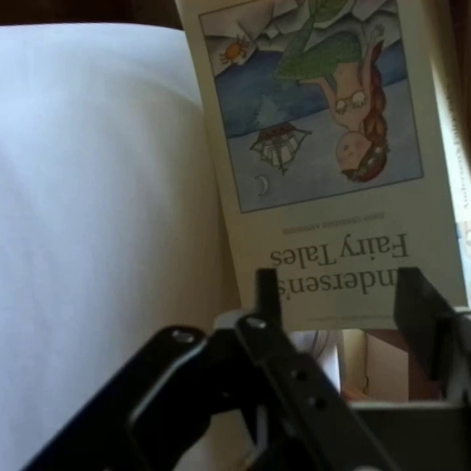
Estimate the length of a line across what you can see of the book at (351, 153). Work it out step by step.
Physical size ~ 13.2 cm
Endpoints: (216, 175), (464, 135)
Size in the image = sqrt((464 - 216)**2 + (175 - 135)**2) = 251 px
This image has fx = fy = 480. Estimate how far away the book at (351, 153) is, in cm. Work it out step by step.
Depth = focal length * physical size / size in the image = 480 * 13.2 / 251 = 25.2 cm
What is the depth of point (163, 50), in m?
0.29
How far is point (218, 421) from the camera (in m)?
0.31
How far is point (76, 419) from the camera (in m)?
0.09
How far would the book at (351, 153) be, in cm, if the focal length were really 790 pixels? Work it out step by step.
Depth = focal length * physical size / size in the image = 790 * 13.2 / 251 = 41.5 cm
